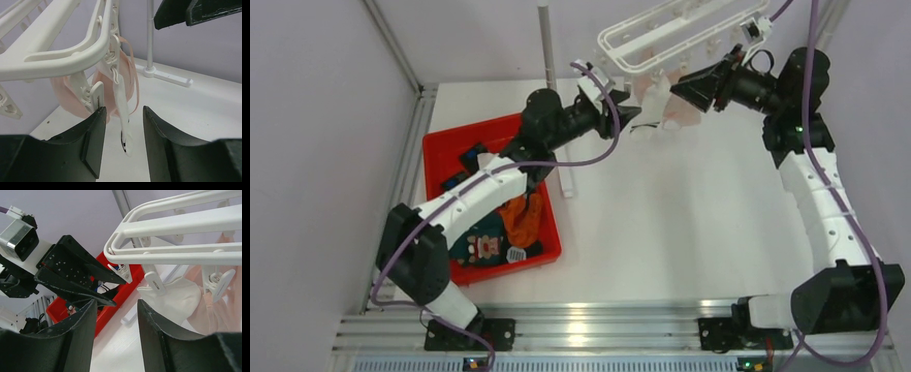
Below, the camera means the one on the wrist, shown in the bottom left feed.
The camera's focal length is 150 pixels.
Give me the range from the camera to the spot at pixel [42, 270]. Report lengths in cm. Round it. Roughly 21 cm.
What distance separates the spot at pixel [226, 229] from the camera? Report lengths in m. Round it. Roughly 0.15 m.
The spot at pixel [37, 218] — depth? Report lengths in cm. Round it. Roughly 69 cm.
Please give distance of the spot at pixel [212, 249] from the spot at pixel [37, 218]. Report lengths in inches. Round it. Roughly 31 in.
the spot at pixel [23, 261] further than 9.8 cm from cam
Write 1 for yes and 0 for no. 1
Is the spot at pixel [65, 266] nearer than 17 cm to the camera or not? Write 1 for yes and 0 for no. 0
